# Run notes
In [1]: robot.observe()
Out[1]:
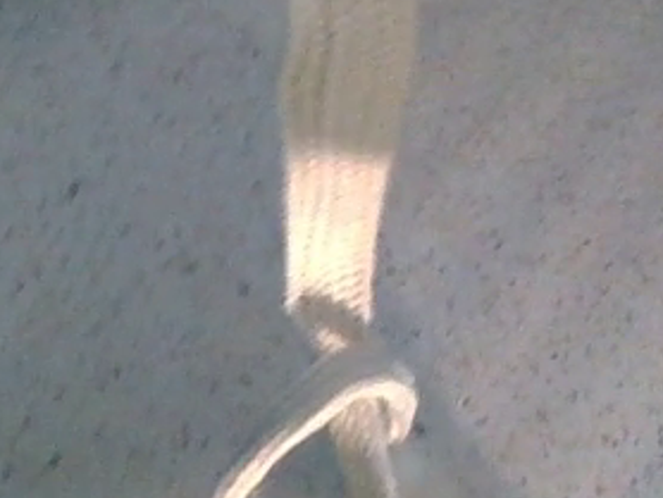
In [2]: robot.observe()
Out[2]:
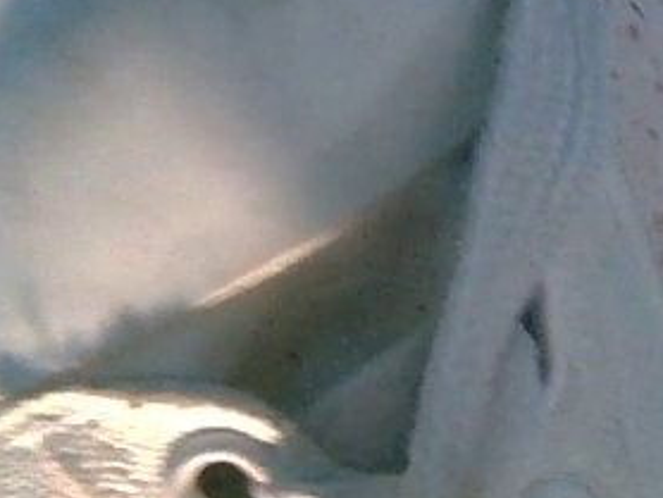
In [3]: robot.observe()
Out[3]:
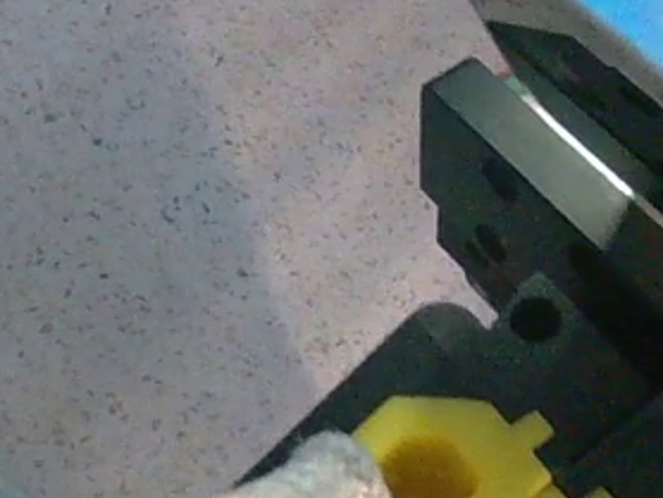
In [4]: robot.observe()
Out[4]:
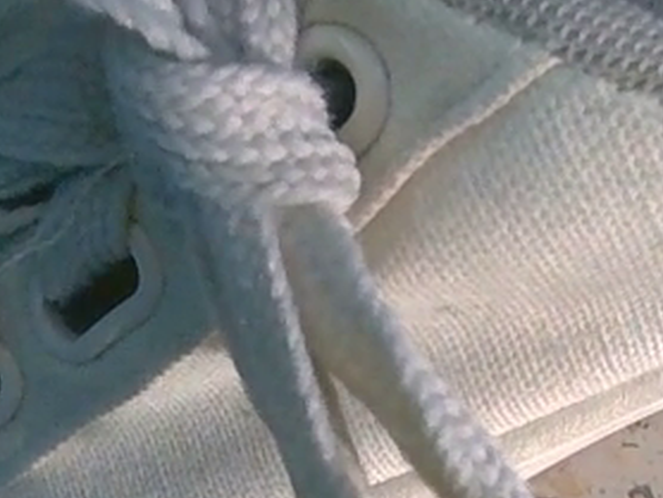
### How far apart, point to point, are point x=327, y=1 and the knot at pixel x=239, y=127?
0.5 in

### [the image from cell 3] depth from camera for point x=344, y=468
3.7 in

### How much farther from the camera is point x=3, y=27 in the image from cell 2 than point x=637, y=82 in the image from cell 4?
1.8 in

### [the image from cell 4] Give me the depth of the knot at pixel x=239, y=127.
2.9 in

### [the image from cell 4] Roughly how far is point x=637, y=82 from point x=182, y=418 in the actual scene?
2.6 in

